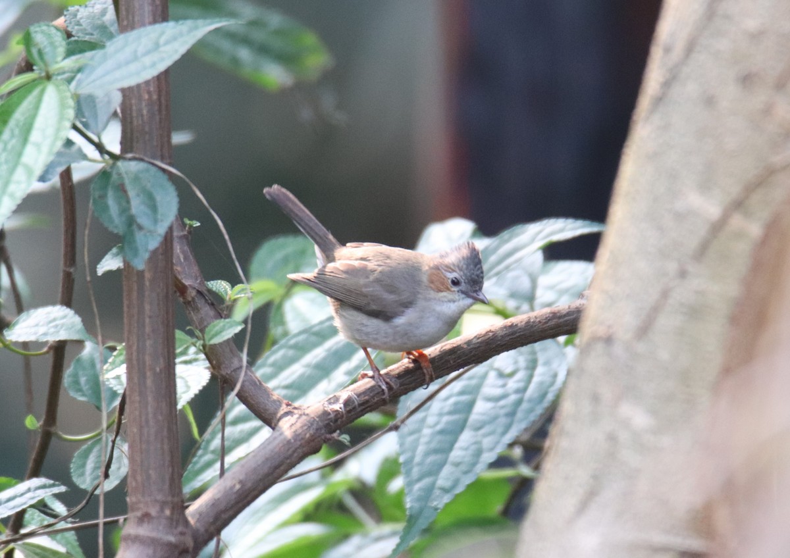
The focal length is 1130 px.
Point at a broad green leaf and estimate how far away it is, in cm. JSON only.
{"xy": [291, 381], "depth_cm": 50.3}
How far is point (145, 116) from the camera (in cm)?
38.4
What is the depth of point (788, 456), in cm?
31.5
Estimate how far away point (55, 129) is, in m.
0.360
